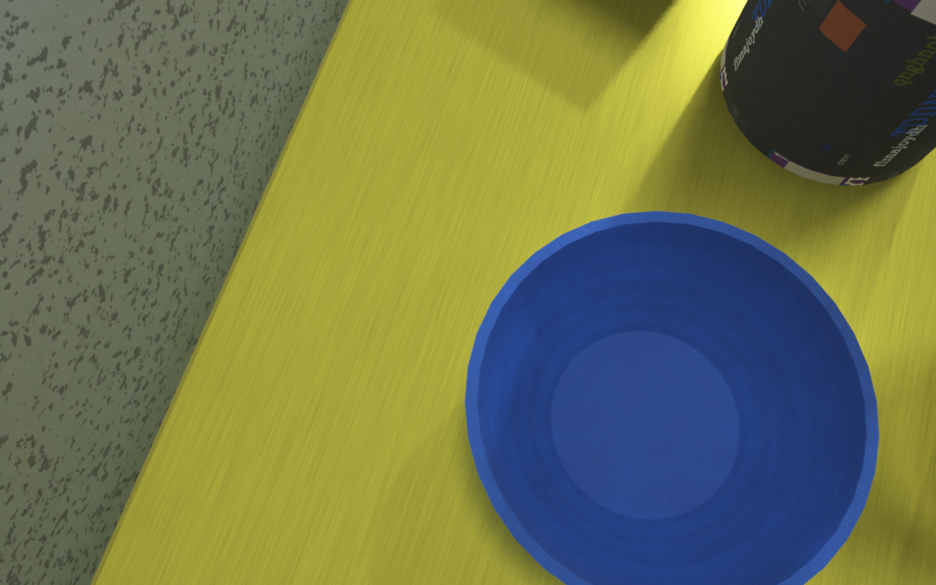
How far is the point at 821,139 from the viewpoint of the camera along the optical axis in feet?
0.776

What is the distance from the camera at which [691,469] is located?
0.757ft

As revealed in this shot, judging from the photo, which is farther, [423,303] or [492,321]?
[423,303]

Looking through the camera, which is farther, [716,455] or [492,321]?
[716,455]

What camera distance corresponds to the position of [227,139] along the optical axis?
0.712 m

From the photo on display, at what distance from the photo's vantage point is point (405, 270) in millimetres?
251

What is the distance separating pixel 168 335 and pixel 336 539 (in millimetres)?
538

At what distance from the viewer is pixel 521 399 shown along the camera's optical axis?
22.8 cm

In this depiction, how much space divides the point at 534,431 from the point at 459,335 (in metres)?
0.036

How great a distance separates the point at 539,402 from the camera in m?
0.233

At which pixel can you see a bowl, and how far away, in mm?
(671,408), 236 mm

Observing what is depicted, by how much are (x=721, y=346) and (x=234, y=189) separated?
60.2 cm

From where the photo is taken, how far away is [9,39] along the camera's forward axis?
423mm

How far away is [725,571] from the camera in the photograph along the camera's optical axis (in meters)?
0.207

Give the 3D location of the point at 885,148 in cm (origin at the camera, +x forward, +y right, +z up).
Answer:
(23.3, 11.4, 3.9)

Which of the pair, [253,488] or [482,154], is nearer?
[253,488]

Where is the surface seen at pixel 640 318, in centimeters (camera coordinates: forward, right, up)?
(24.1, 4.9, -0.7)

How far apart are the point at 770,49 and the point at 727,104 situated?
3.4cm
